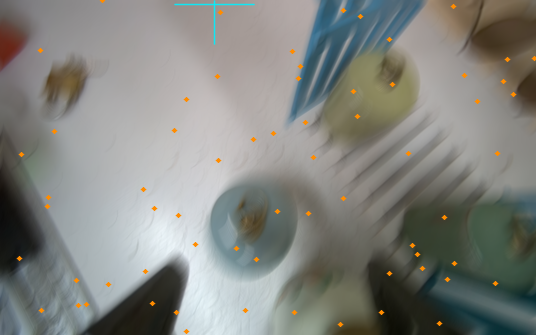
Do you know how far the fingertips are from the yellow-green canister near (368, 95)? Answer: 17.7 centimeters
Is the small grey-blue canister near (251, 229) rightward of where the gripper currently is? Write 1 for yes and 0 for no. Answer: 0
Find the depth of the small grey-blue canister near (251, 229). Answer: 15.9 centimeters
